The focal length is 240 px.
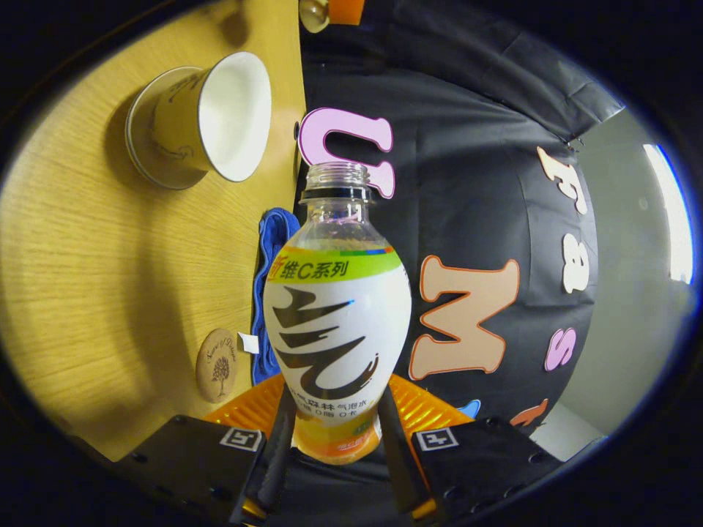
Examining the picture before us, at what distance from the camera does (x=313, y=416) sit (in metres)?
0.088

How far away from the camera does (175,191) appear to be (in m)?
0.152

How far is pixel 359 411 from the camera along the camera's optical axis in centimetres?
8.8

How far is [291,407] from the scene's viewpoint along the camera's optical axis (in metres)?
0.089

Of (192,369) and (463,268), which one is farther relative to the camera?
(463,268)

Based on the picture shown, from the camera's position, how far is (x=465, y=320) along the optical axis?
1.896 feet

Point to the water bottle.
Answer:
(337,315)

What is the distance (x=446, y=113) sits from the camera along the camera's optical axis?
552mm

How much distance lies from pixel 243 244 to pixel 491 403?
93.6cm

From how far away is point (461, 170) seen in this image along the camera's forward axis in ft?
1.870

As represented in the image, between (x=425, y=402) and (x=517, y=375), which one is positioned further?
(x=517, y=375)

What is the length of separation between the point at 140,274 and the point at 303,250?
0.147m

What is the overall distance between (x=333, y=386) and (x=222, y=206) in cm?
25.8

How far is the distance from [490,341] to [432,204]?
479 mm

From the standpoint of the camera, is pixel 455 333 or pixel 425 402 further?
pixel 455 333

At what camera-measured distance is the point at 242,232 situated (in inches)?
12.37

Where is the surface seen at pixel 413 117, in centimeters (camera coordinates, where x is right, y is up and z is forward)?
(19.4, 50.5, 57.0)

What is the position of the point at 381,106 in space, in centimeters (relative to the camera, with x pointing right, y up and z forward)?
(10.0, 54.6, 56.5)
